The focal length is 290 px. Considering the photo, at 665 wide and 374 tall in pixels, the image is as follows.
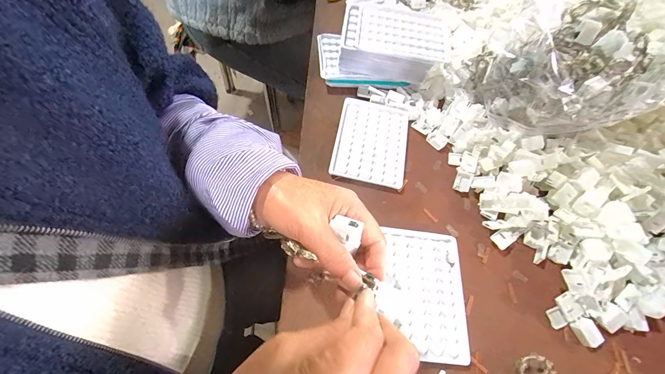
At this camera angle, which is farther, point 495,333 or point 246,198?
point 495,333

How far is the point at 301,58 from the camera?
741 mm

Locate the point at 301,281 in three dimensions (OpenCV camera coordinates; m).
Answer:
(-0.033, 0.100, 0.311)

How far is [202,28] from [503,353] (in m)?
0.830

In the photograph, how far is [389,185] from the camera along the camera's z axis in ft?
1.220

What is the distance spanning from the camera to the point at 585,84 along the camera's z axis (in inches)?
12.64

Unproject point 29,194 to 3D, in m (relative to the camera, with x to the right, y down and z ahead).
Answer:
(-0.168, 0.004, 0.162)

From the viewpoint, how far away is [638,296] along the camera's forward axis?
1.062 feet

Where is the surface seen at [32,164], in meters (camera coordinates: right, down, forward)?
(-0.167, -0.012, 0.163)

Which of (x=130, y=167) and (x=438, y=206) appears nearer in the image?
(x=130, y=167)

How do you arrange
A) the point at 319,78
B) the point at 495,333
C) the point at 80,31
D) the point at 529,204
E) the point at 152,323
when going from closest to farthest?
the point at 80,31 < the point at 152,323 < the point at 495,333 < the point at 529,204 < the point at 319,78

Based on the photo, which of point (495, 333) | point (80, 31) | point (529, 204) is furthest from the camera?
point (529, 204)

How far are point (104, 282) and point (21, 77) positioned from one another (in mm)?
140

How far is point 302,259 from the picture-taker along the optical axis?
0.243m

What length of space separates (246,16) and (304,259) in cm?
64.4

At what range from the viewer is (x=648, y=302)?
1.048ft

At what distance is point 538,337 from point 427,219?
16.5cm

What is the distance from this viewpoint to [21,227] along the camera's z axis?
0.164m

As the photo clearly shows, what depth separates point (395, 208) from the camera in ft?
1.207

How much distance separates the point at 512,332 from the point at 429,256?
0.114 m

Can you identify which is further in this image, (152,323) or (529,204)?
(529,204)

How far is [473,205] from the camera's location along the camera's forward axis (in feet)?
1.250

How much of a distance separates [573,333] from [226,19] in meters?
0.822
